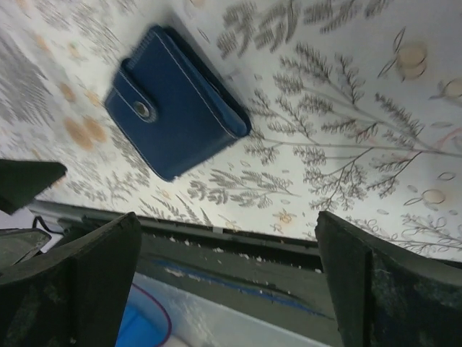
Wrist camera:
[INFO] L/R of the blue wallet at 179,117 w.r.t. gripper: left
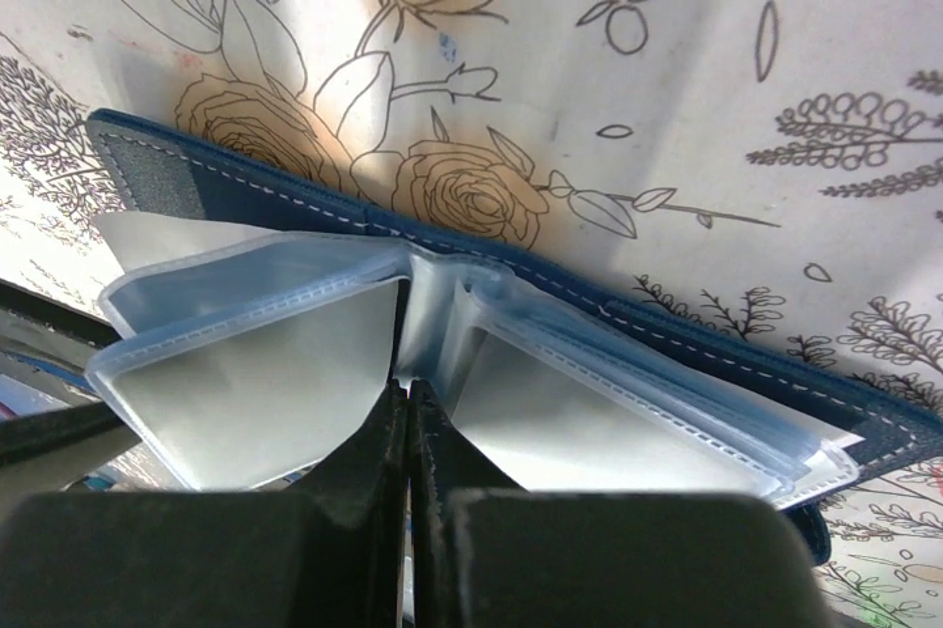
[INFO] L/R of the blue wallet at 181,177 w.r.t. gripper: left
